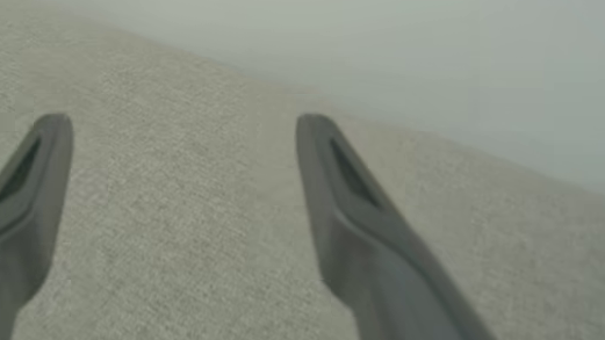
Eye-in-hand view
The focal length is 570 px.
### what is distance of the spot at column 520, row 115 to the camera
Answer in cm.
I'd say 49cm.

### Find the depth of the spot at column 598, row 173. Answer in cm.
The spot at column 598, row 173 sits about 50cm away.

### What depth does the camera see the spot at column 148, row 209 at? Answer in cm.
About 26cm.

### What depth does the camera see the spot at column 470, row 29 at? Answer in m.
Estimated at 0.47m.

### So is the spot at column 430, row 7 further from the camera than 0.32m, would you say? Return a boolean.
True

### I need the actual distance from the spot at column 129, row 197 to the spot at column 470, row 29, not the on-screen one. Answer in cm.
It comes to 32cm.

